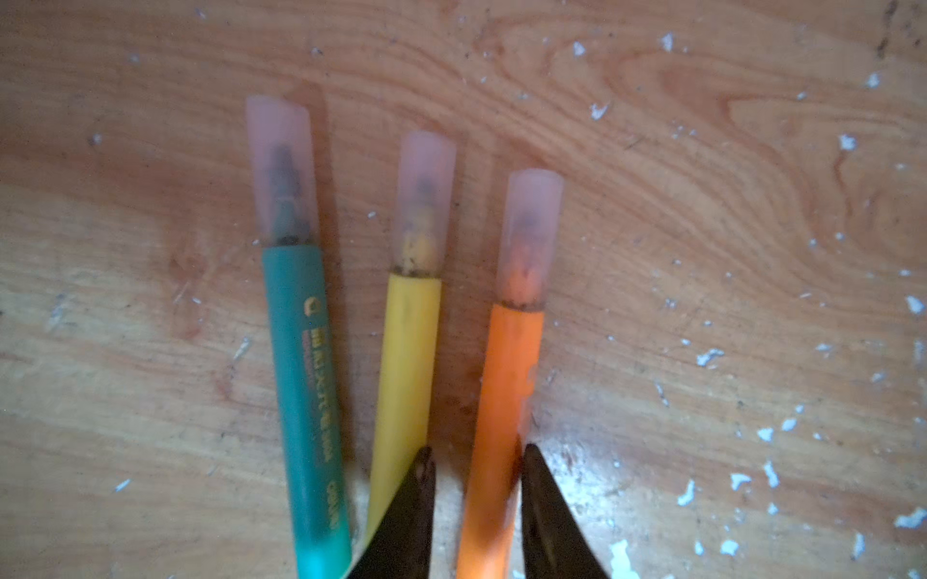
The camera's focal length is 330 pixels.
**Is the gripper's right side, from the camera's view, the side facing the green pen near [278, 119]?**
No.

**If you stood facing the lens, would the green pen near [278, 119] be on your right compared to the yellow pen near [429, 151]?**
Yes.

